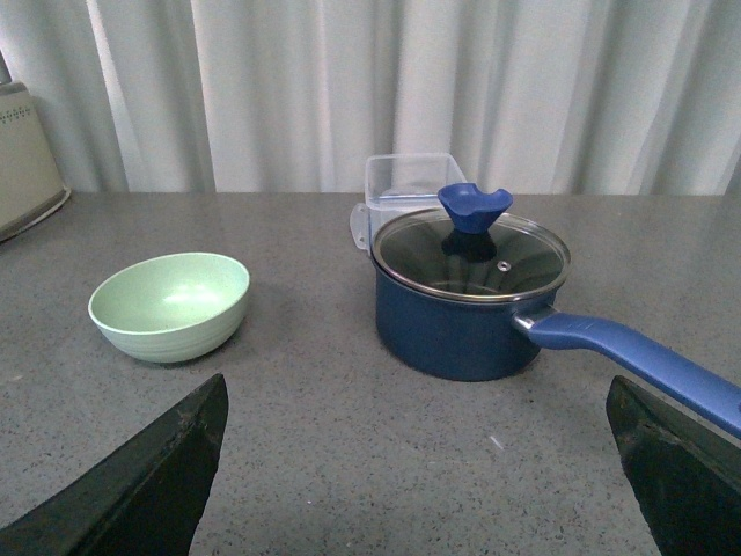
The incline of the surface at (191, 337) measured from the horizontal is 74°.
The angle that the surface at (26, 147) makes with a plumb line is 1°.
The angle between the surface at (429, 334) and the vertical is 6°.
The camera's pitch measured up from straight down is 60°.
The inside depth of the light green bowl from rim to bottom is 5 cm.
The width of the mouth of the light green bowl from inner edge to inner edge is 12 cm.
